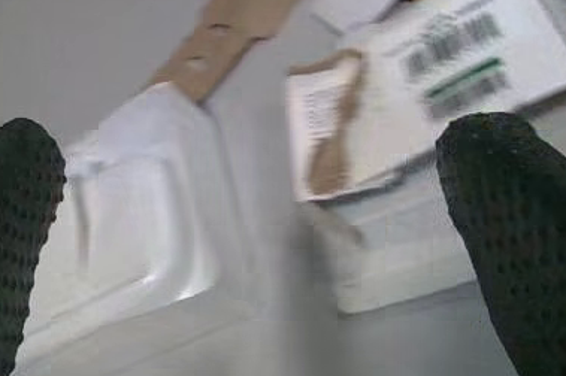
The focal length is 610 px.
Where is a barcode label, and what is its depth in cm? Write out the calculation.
Position in the image: (441, 47)
Edges: (404, 66), (494, 22)
Size in pixels = √((494 - 404)² + (66 - 22)²) = 100 px
Real size ≈ 3.3 cm
Depth = focal length · real size / size in pixels = 610 · 3.3 / 100 = 20.1 cm
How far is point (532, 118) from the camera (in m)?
0.180
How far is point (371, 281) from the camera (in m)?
0.195
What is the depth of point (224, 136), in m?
0.284
